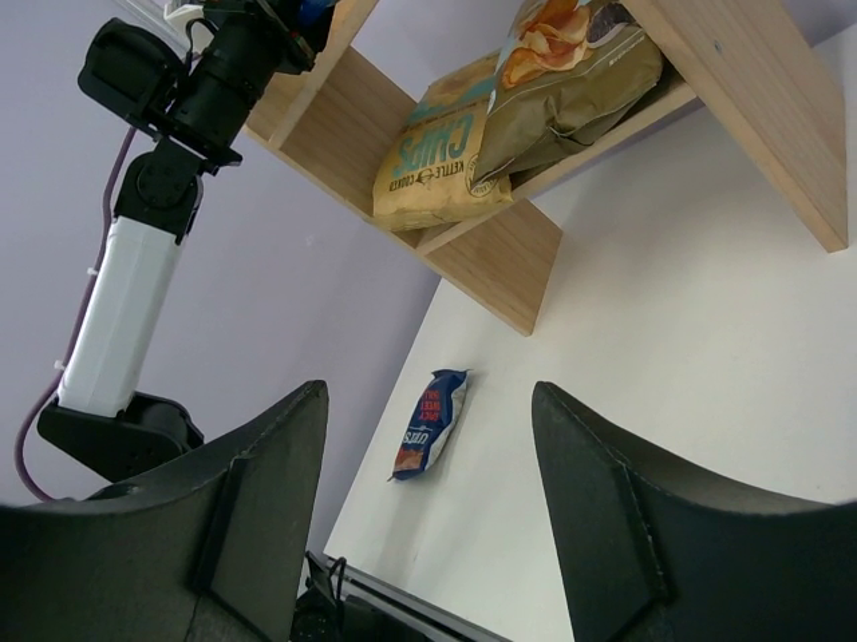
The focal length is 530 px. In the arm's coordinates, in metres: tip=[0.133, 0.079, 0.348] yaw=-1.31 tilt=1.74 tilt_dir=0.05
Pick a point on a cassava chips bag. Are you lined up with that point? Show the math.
Cassava chips bag: at (576, 66)
Going straight down, the gripper lands: right of the picture
Error right in the picture ≈ 0.101 m (measured in the arm's xy plane; from this camera angle, the point appears left of the landing spot)
Error up in the picture ≈ 0.345 m
Picture right, in the arm's axes = (cos(yaw), sin(yaw)) = (cos(-1.31), sin(-1.31)) = (0.258, -0.966)
Picture up, in the arm's axes = (-sin(yaw), cos(yaw)) = (0.966, 0.258)
Move = error right × picture right + error up × picture up = 0.101 × (0.258, -0.966) + 0.345 × (0.966, 0.258) = (0.359, -0.009) m
New position = tip + move = (0.133, 0.079) + (0.359, -0.009) = (0.492, 0.070) m
Distance to move = √(0.359² + (-0.009)²) = 0.359 m
Lined up (within 0.02 m)? 0.359 ≥ 0.02, so no
